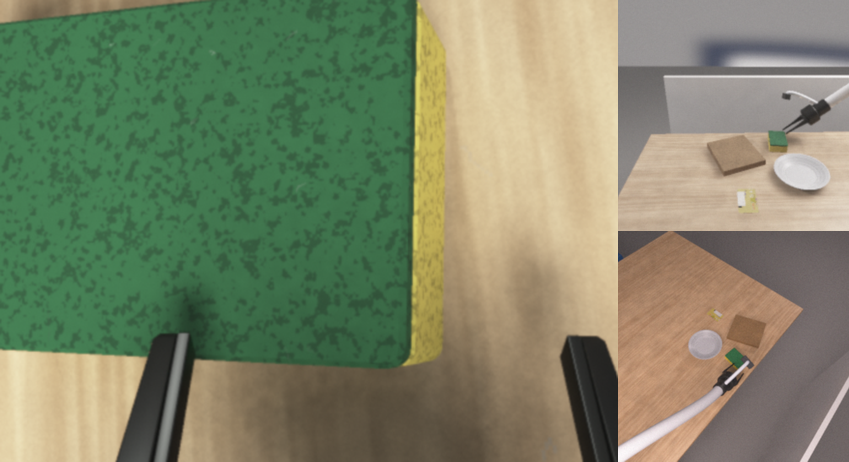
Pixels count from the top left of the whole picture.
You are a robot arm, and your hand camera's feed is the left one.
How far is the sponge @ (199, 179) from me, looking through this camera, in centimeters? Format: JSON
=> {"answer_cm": 14.3}
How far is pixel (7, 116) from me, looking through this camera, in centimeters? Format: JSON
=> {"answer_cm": 16.0}
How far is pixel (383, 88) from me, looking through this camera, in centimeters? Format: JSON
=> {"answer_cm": 13.3}
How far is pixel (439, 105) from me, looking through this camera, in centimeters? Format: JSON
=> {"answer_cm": 15.6}
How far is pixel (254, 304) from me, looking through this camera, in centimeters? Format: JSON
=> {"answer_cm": 13.7}
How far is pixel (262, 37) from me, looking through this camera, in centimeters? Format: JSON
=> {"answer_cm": 14.2}
